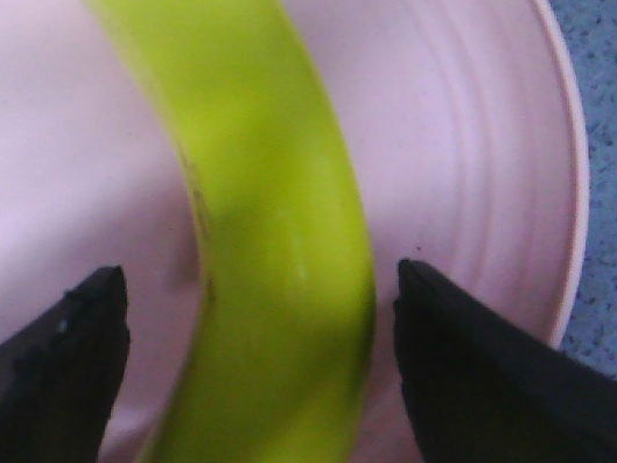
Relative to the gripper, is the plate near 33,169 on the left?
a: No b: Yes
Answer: b
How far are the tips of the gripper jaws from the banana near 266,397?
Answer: 0.5in.
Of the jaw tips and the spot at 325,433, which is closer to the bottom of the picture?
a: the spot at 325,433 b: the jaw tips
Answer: a
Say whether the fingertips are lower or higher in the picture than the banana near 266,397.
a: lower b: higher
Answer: b
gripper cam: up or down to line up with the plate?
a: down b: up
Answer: b
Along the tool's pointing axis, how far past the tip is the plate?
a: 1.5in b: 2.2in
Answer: a
